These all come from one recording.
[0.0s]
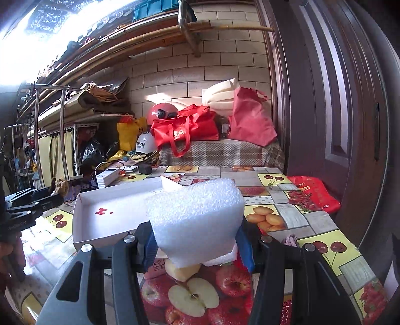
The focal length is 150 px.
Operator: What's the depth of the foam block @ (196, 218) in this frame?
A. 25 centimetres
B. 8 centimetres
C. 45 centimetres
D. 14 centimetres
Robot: B
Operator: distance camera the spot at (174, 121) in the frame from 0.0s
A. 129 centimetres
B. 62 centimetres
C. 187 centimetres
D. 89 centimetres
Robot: D
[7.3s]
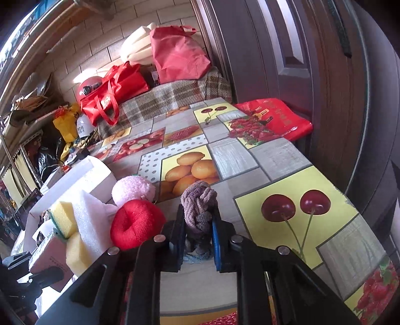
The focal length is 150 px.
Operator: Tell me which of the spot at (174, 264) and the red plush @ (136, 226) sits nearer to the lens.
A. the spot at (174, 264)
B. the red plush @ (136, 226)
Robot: A
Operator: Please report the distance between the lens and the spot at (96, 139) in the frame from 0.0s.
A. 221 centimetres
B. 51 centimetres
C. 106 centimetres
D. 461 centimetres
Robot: C
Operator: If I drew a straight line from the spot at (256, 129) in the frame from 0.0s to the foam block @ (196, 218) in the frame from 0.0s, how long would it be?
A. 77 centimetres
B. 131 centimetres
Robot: A
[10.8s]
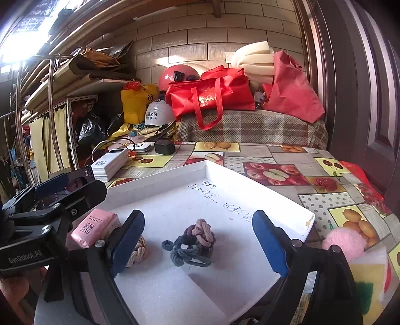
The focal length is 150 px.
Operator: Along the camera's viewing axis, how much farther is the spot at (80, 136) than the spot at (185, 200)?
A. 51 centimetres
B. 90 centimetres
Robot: A
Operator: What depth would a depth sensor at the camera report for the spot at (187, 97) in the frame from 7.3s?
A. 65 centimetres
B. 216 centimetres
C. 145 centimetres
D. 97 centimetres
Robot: A
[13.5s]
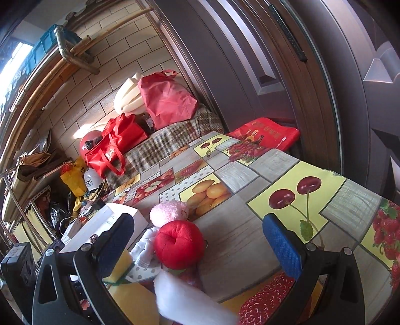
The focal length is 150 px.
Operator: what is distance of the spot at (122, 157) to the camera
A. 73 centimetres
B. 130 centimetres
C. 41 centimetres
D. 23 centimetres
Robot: A
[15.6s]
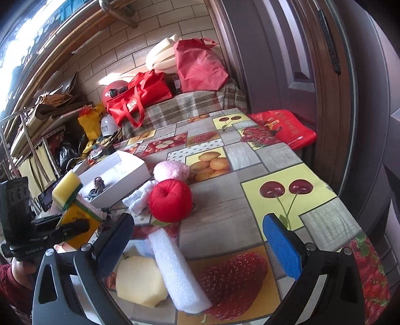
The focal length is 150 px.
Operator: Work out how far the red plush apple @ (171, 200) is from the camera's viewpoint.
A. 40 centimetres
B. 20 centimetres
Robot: B
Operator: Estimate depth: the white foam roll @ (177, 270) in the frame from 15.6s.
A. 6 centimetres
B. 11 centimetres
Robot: B
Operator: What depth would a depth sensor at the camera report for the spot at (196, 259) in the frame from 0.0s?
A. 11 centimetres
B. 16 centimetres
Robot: A
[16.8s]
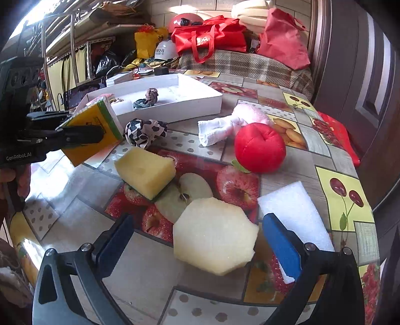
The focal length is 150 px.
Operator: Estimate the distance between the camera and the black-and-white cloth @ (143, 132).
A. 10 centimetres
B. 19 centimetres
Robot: B
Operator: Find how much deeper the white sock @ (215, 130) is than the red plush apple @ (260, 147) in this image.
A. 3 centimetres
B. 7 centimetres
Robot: A
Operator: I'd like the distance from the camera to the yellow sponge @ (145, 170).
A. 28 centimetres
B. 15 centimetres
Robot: B
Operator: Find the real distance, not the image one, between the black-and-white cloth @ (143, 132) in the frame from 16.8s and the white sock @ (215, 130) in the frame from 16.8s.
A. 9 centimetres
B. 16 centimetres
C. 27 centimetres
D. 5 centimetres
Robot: A
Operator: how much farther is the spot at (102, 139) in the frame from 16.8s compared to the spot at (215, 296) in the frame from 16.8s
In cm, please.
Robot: 4 centimetres.
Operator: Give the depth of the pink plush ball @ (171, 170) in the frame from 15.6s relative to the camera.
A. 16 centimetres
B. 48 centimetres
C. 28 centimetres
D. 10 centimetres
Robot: C
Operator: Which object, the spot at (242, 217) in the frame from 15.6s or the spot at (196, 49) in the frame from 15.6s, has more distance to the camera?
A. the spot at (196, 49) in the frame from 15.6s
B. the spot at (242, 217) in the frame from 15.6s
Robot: A
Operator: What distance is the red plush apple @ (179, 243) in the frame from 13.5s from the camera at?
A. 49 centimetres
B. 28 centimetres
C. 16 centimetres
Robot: C
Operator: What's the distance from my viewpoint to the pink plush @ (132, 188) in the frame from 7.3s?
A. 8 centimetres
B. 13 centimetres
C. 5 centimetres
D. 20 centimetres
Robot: D
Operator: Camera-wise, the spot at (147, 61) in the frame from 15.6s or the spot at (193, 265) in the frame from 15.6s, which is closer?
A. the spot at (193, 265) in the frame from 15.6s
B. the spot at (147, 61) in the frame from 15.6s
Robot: A
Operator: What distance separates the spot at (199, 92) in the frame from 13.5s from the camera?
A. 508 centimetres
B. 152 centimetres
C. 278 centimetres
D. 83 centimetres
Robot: D
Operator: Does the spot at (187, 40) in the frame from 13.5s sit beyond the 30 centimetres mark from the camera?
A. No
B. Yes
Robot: B
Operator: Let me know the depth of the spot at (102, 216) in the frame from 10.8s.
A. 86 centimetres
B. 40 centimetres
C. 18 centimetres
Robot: C
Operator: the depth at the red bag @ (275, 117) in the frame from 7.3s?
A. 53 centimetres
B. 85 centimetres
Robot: A
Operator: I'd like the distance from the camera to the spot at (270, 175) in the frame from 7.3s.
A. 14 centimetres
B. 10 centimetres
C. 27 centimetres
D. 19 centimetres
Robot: D
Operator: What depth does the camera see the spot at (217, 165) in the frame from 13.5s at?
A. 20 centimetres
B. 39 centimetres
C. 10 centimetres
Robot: B
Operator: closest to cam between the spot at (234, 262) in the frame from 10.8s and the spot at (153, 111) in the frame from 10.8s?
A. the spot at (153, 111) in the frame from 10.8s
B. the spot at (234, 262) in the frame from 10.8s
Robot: B
